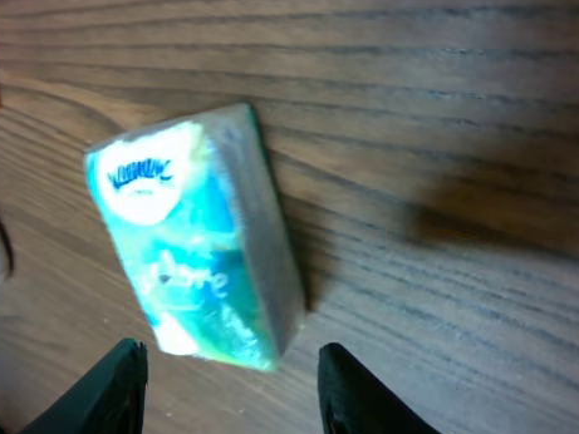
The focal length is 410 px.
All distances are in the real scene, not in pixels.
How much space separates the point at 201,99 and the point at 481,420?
0.415ft

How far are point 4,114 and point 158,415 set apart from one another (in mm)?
173

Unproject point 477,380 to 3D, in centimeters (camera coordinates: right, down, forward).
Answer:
(5.2, 4.6, 12.0)

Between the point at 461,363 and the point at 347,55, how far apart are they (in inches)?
3.52

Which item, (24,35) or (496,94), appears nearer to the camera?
(496,94)

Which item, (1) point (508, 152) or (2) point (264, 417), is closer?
(1) point (508, 152)

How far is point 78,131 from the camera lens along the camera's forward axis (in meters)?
0.156

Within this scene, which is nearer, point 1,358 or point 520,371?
point 520,371

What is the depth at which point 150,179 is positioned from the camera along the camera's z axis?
0.107 metres

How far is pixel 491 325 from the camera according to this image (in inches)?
4.43

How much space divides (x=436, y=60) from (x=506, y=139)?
2.3cm

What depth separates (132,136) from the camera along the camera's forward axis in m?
0.111

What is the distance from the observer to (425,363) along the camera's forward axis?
0.126 metres

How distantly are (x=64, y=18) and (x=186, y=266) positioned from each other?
0.103 m

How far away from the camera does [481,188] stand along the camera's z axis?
10.0cm

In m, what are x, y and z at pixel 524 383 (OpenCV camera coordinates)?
(0.061, 0.044, 0.115)

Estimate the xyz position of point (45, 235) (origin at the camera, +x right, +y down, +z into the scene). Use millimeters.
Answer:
(-127, 10, 198)

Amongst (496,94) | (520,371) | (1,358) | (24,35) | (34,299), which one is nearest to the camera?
(496,94)

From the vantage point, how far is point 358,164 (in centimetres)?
11.1

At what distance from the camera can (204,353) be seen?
0.404ft

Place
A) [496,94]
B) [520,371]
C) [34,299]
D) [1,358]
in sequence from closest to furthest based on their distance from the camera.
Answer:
[496,94]
[520,371]
[34,299]
[1,358]

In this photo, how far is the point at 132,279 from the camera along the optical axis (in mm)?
125

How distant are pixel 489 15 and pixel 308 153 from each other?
0.051 m
